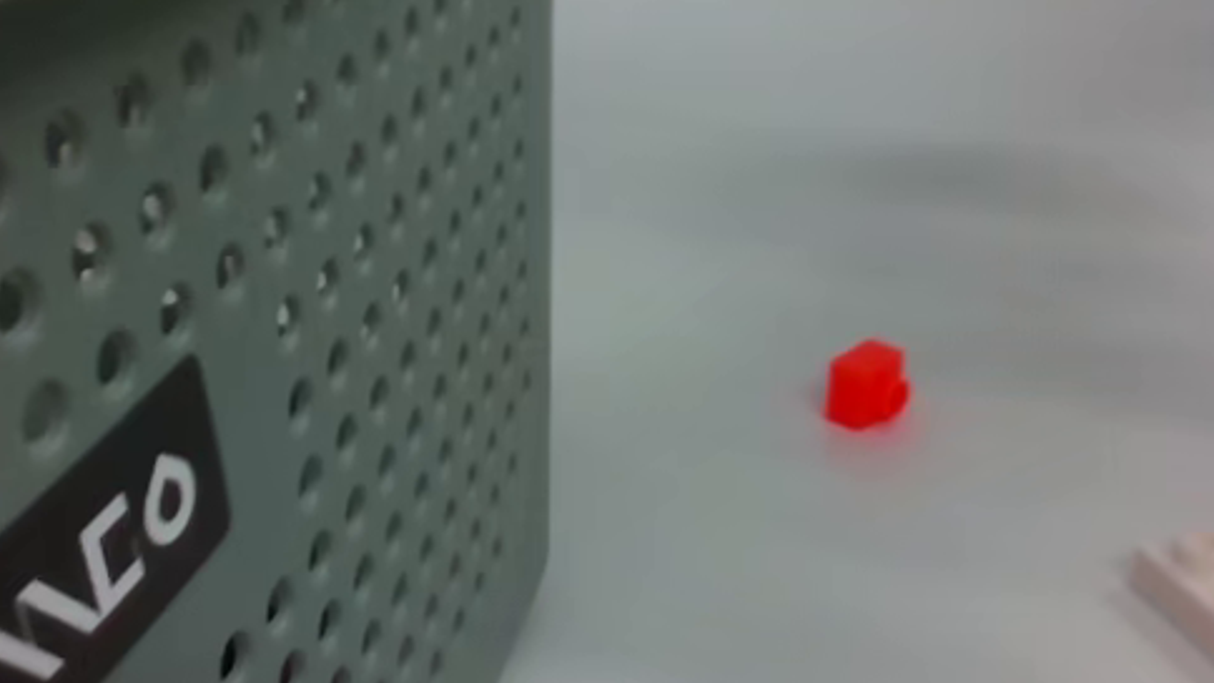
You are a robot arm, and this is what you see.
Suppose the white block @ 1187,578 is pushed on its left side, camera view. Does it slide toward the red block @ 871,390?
no
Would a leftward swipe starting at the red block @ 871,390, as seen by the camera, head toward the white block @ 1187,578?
no
